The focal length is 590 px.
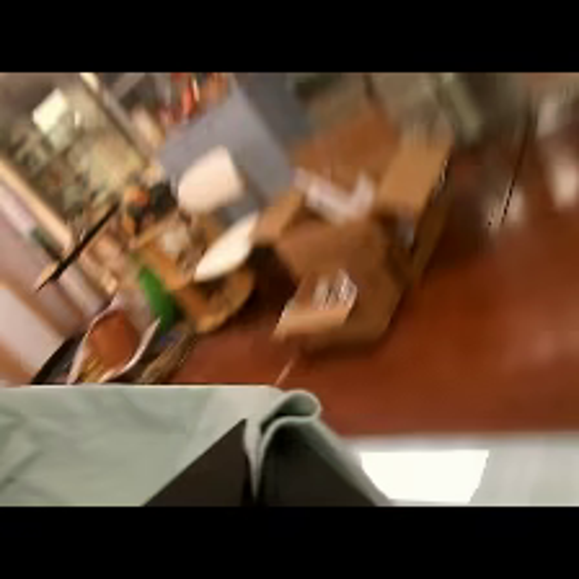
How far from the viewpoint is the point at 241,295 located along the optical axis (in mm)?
1341

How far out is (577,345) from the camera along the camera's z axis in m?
0.67
